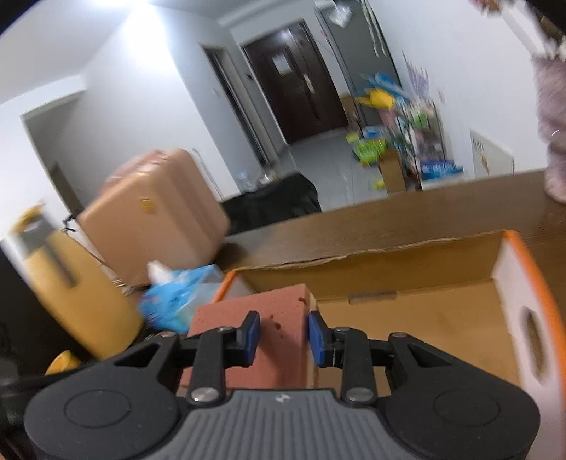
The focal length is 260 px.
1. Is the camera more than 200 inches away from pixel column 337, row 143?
No.
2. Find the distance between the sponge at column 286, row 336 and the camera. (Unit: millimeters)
131
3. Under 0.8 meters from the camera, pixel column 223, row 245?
Yes.
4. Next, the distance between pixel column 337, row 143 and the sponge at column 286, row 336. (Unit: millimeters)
3789
